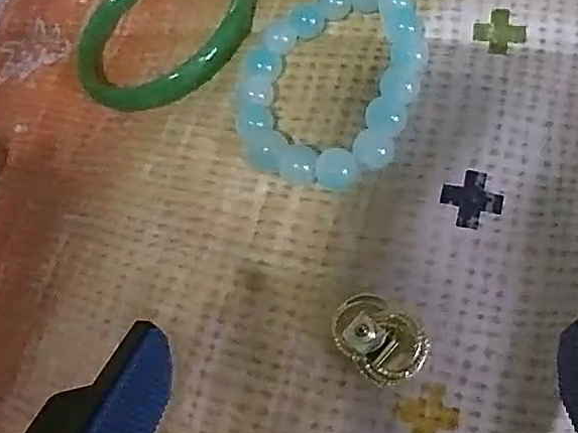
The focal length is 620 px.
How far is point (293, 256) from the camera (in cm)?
16.5
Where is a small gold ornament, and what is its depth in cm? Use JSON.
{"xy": [380, 335], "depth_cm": 15.0}
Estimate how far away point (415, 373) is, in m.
0.144
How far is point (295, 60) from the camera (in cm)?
19.6
